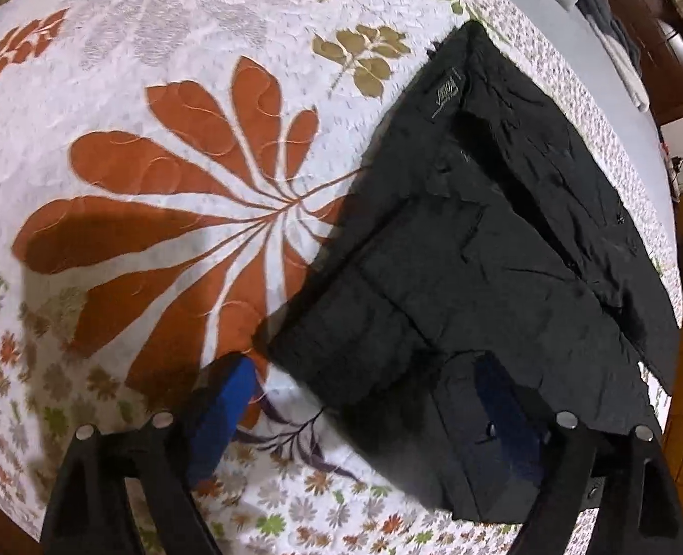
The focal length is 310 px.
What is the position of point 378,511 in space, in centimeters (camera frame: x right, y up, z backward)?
(1.7, -12.4, -12.8)

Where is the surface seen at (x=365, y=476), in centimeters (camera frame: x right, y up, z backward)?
(1.0, -9.7, -12.8)

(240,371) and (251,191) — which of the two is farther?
(251,191)

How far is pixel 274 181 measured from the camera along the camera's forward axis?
0.422ft

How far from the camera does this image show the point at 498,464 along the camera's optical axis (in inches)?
5.48

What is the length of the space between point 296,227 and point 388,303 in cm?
5.2

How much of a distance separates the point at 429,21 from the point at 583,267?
26.6cm

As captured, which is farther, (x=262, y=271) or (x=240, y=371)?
(x=262, y=271)

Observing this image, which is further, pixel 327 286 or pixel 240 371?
pixel 327 286

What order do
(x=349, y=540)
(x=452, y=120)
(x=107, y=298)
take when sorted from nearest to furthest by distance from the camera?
(x=107, y=298) < (x=349, y=540) < (x=452, y=120)

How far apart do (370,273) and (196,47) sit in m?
0.155

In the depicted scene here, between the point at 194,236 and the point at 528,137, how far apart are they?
0.268 m

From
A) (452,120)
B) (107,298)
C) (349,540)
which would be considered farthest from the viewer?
(452,120)

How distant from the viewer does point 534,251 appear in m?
0.184

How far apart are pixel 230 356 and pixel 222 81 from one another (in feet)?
0.421

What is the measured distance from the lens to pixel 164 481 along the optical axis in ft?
0.168

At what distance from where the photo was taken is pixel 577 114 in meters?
0.316

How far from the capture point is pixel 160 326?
0.342 ft

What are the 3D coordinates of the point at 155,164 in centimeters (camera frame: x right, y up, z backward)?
(-8.1, 4.8, -11.0)

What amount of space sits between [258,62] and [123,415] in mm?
179

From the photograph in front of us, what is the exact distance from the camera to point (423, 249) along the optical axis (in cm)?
14.4

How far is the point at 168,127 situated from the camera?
0.112 metres

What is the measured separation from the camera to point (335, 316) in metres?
0.123
